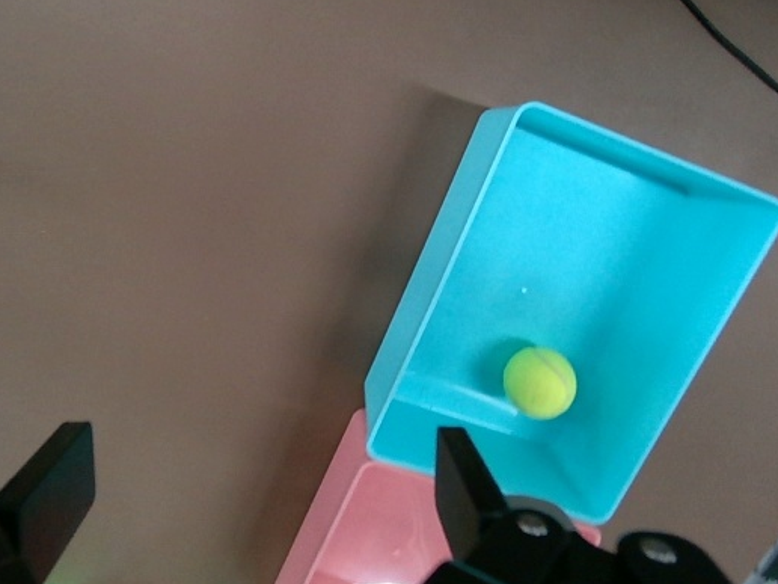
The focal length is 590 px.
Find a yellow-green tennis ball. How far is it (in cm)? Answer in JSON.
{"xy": [542, 381], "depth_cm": 52.6}
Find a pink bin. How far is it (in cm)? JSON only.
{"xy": [380, 527], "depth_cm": 60.7}
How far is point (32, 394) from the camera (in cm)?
56.2
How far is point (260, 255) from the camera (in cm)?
53.2
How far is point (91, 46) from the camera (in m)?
0.479
